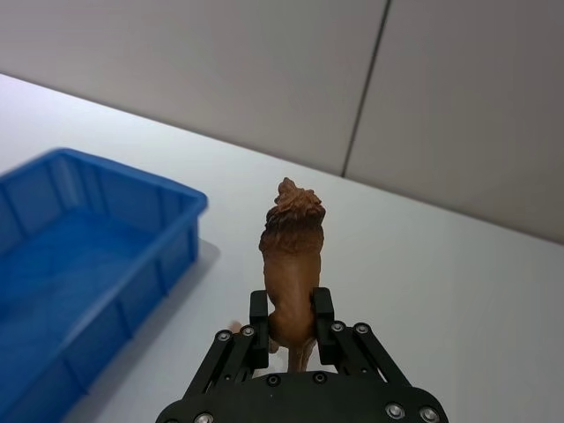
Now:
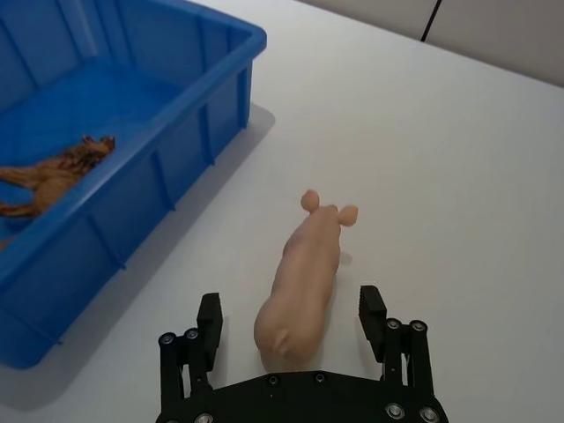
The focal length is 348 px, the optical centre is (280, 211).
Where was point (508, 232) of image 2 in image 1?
[403, 338]
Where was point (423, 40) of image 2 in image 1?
[343, 175]
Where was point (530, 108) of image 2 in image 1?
[425, 230]
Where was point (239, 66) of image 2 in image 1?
[187, 225]
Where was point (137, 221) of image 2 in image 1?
[100, 353]
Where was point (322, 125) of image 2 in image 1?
[259, 255]
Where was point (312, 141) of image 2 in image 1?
[250, 270]
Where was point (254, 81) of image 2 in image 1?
[205, 220]
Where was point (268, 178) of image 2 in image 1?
[212, 305]
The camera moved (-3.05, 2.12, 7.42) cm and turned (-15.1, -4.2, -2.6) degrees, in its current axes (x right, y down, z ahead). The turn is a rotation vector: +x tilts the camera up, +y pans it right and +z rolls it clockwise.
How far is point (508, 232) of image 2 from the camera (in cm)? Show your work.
Same point in image 1: (403, 338)
Lens distortion: small
Without the rotation = (403, 338) rotated by (15.1, 4.2, 2.6) degrees = (420, 249)
Disparity in x = 420 − 508 = -88 px
Pixels from centre = 420 − 280 = 140 px
Depth = (focal length × move right − pixels from centre × move ahead) ÷ disparity = (348 × (-3.05) − 140 × 7.42) ÷ (-88) = (-1061.4 − 1038.8) ÷ (-88) = -2100.2 ÷ (-88) = 23.9 cm
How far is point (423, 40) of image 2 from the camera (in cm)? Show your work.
Same point in image 1: (343, 175)
Lens distortion: small
Without the rotation = (343, 175) rotated by (15.1, 4.2, 2.6) degrees = (379, 80)
Disparity in x = 379 − 423 = -44 px
Pixels from centre = 379 − 280 = 99 px
Depth = (focal length × move right − pixels from centre × move ahead) ÷ disparity = (348 × (-3.05) − 99 × 7.42) ÷ (-44) = (-1061.4 − 734.58) ÷ (-44) = -1795.98 ÷ (-44) = 40.8 cm
